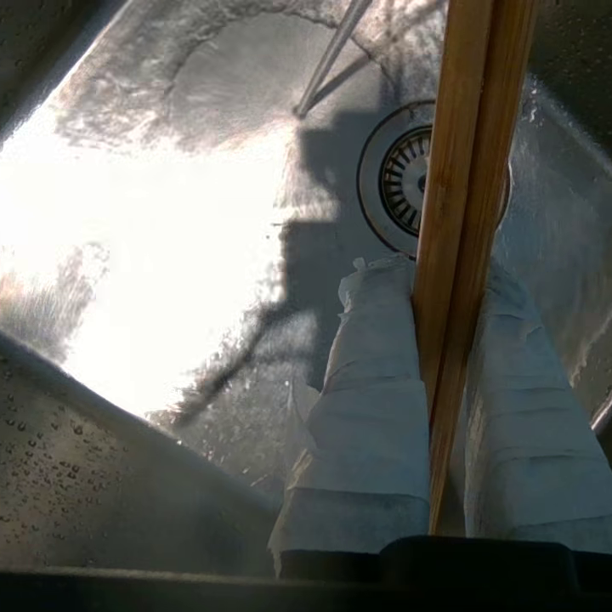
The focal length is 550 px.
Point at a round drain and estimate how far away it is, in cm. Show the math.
Position in the image: (394, 155)
Edge pixels: (384, 241), (399, 109)
Size in the image = √((399 - 384)² + (241 - 109)²) = 133 px
True size ≈ 9.6 cm
Depth = focal length × true size / size in the image = 550 × 9.6 / 133 = 39.7 cm
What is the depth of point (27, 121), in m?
0.337
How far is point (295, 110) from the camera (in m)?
0.377
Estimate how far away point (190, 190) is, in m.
0.367
